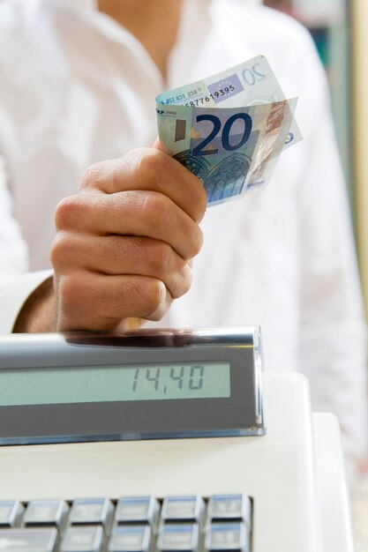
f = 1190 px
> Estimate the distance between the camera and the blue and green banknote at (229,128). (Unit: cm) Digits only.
54.7
